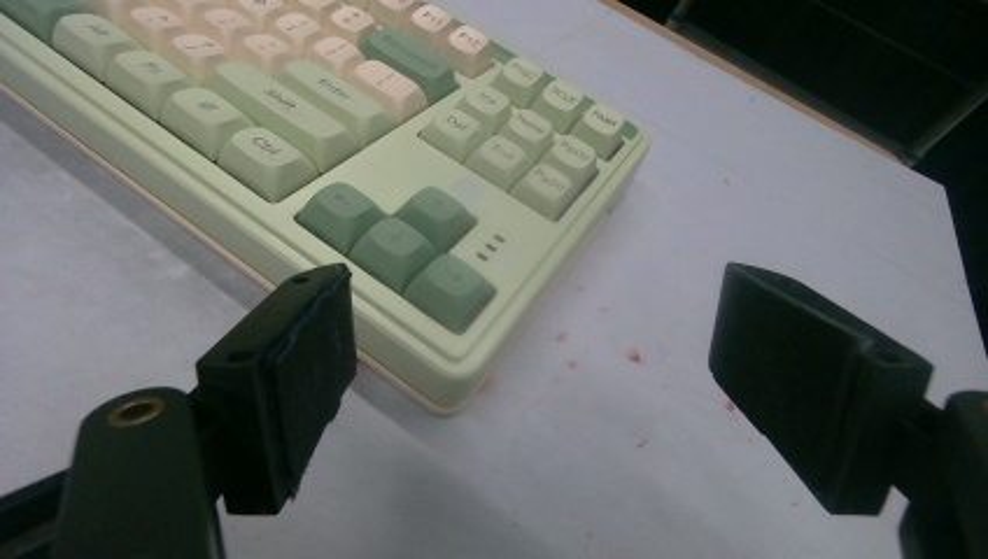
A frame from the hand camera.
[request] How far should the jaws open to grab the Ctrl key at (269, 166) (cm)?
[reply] 2.3
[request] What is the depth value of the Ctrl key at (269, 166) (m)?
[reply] 0.141
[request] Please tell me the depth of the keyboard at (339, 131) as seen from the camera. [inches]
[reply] 6.2
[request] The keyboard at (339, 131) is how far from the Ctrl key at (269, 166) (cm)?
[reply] 2.6
